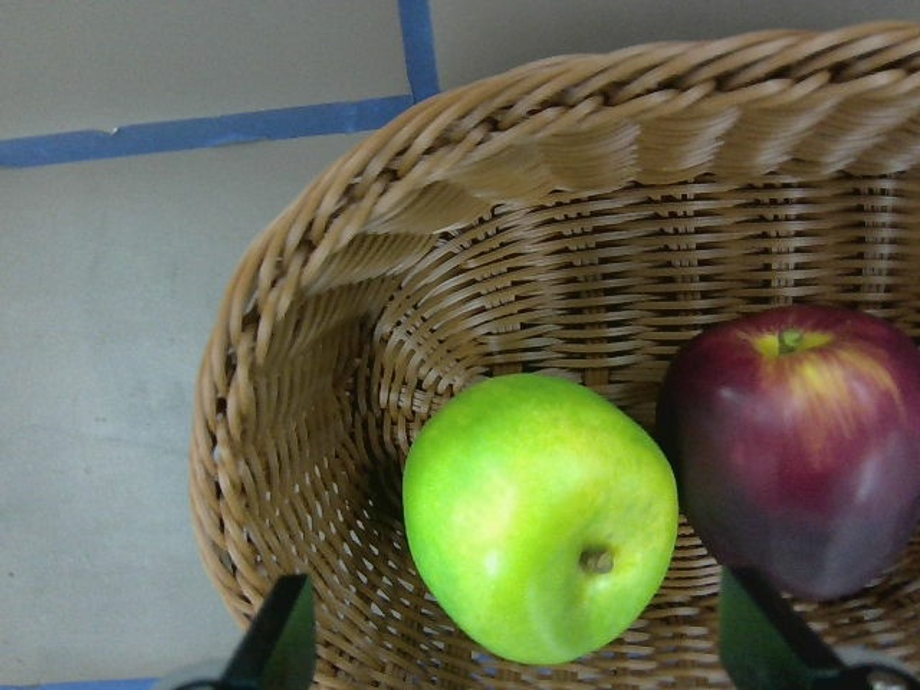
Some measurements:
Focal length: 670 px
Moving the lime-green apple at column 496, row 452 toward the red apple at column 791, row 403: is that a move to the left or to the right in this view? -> right
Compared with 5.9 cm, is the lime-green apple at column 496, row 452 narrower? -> no
